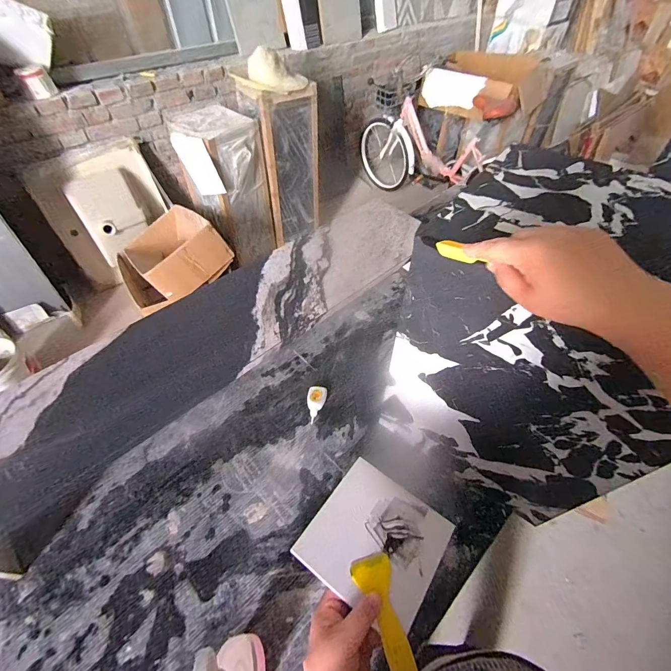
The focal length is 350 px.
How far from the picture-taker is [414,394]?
0.619 m

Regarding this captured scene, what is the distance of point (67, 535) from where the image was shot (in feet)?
2.088

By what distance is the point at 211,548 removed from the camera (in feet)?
2.060

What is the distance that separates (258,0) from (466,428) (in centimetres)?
242.8

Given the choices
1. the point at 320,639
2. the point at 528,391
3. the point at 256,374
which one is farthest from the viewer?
the point at 256,374

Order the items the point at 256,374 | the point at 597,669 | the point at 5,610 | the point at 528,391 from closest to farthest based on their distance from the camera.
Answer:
the point at 528,391 → the point at 5,610 → the point at 256,374 → the point at 597,669

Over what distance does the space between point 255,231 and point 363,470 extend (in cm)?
174.9

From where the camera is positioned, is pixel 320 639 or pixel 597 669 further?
pixel 597 669

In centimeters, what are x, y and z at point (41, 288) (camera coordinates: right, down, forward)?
(-154.7, -24.5, 181.7)

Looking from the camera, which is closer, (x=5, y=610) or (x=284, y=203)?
(x=5, y=610)

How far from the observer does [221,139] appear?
1.527 meters

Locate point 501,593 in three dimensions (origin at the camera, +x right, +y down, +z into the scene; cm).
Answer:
(54.6, 84.7, 113.7)

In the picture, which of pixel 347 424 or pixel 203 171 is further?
pixel 203 171

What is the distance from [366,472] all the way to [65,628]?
1.822 feet

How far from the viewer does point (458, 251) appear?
38.1cm

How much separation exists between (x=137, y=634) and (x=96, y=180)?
1928mm

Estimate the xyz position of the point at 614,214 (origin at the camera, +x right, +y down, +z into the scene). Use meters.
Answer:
(0.344, -0.149, 0.426)

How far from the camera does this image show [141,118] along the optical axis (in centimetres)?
177.1

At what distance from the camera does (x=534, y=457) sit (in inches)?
20.90

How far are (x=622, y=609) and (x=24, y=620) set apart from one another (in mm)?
1720

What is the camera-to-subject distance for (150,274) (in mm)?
1495

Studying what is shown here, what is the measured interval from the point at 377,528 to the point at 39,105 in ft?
7.227

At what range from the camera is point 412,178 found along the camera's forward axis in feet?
8.178
